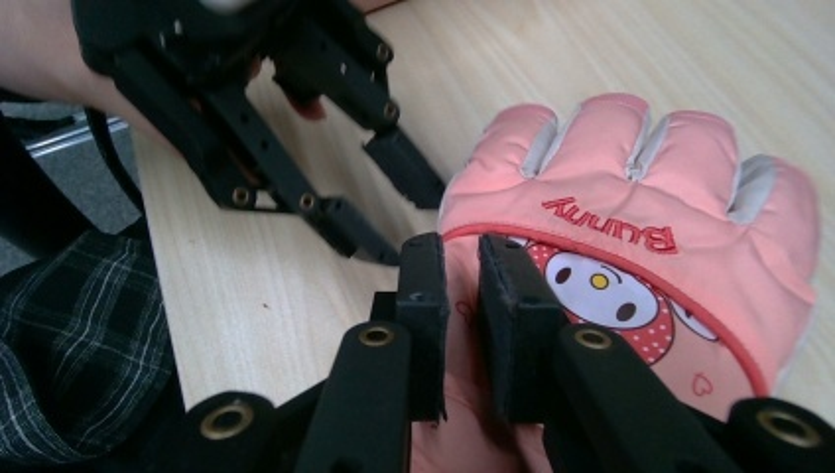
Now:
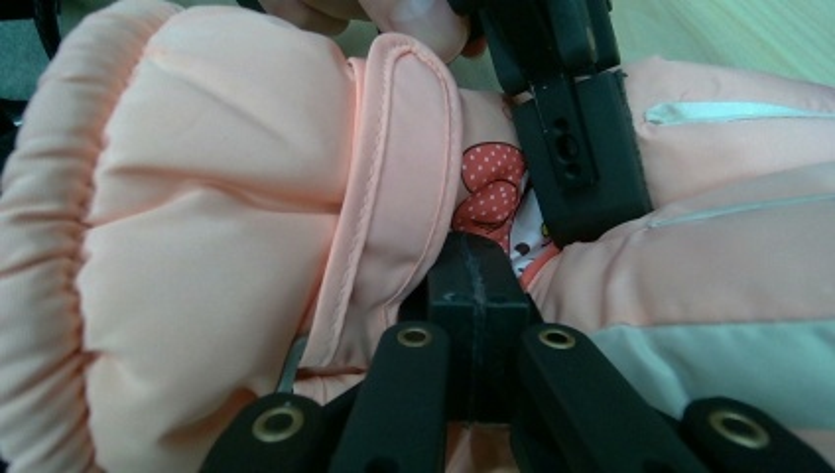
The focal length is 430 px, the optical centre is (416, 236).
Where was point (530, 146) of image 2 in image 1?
moved
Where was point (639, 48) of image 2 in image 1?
hidden
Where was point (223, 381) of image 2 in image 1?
out of view
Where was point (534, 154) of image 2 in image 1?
moved
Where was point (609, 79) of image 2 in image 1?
moved
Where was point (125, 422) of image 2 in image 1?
out of view
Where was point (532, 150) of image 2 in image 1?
moved
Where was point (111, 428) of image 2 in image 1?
out of view
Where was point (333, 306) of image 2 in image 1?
out of view
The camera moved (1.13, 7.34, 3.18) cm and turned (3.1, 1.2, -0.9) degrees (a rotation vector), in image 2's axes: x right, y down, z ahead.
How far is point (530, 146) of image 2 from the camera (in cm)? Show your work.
Same point in image 1: it moved, so can't triangulate
Depth ~ 11.7 cm
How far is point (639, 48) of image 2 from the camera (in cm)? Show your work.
Same point in image 1: hidden, so can't triangulate
Depth ~ 18.4 cm
